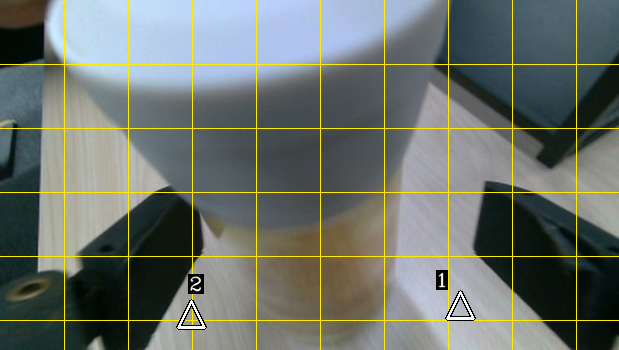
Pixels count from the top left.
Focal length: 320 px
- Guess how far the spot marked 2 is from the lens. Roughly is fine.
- Around 15 centimetres.
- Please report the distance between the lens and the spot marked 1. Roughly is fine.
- Around 14 centimetres.
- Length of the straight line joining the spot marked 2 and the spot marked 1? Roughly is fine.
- Around 13 centimetres.
